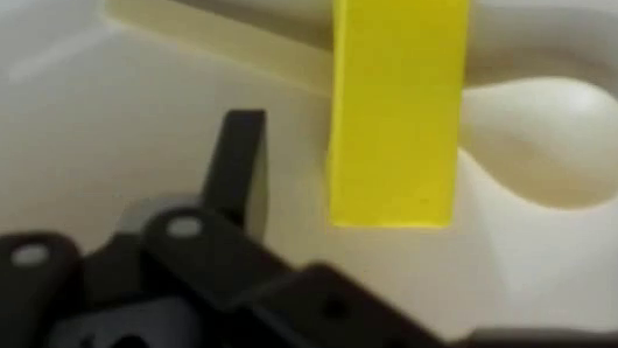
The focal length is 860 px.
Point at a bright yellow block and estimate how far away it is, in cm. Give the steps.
Pixel: (397, 2)
Edges: (333, 94), (459, 98)
Span in the image = sqrt((459 - 333)^2 + (98 - 94)^2) = 126 px
Physical span: about 3.0 cm
Distance from the camera = focal length * physical span / span in the image = 860 * 3.0 / 126 = 20.5 cm
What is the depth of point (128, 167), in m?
0.230
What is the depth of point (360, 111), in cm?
20.4
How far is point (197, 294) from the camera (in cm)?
10.2
